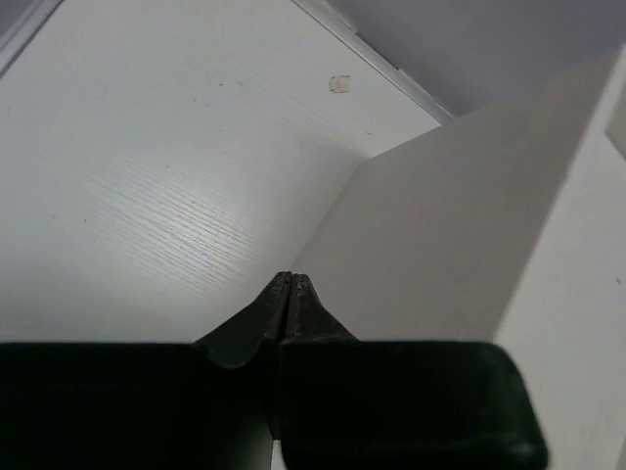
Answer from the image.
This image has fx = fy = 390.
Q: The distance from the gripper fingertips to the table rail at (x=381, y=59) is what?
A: Something like 440 millimeters.
